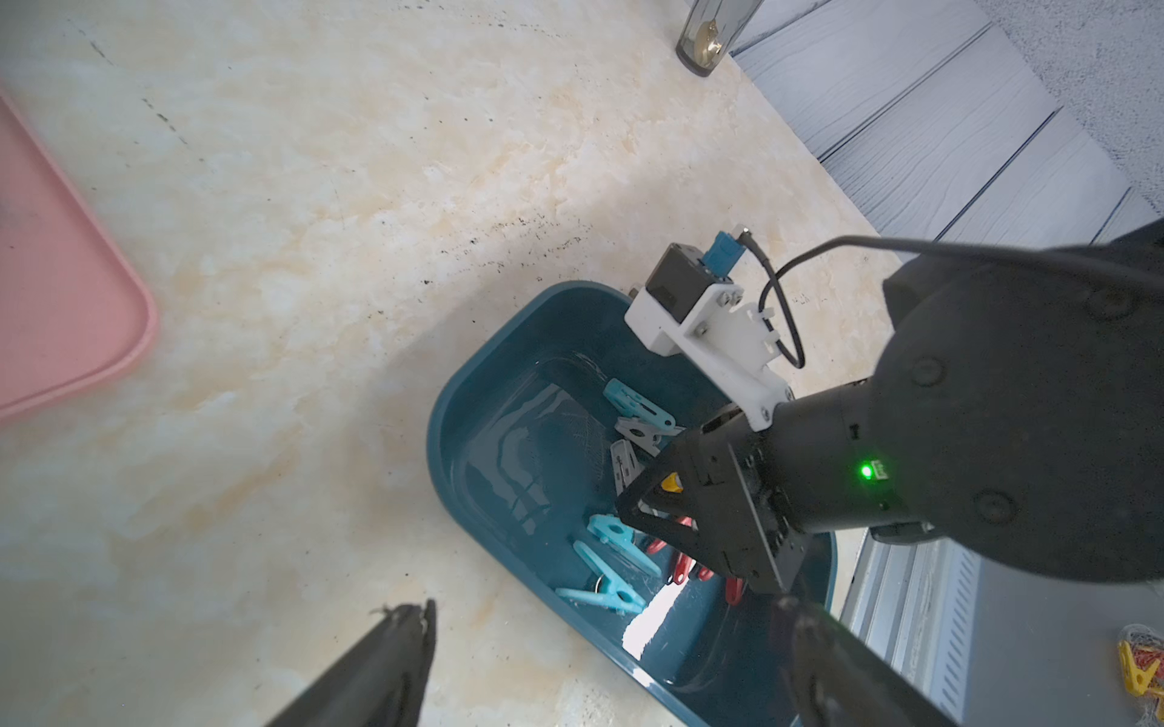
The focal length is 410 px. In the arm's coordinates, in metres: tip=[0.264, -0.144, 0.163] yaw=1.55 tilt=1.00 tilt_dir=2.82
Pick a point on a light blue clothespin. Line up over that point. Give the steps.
Light blue clothespin: at (616, 594)
Where the gripper would land: (478, 605)
Gap right in the image ≈ 0.078 m
Gap up in the image ≈ 0.005 m
Image right, in the arm's axes = (cos(yaw), sin(yaw)) = (cos(1.55), sin(1.55)) = (0.021, 1.000)
Image up, in the arm's axes = (-sin(yaw), cos(yaw)) = (-1.000, 0.021)
Move = gap right * image right + gap up * image up = 0.078 * (0.021, 1.000) + 0.005 * (-1.000, 0.021) = (-0.003, 0.078) m
New position = tip + move = (0.264, -0.144) + (-0.003, 0.078) = (0.261, -0.066) m
Distance to move = sqrt((-0.003)^2 + 0.078^2) = 0.078 m
Lined up to begin with (within 0.02 m)? 0.078 >= 0.02, so no
